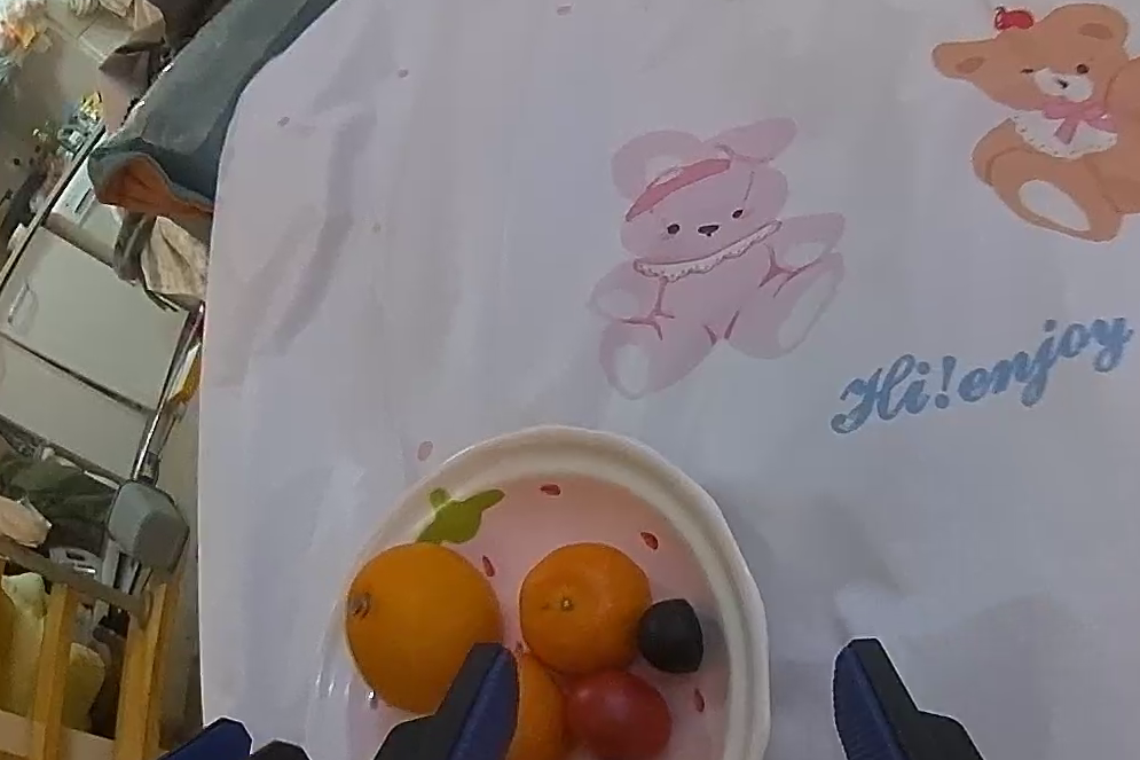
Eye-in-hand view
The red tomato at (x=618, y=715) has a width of 0.033m.
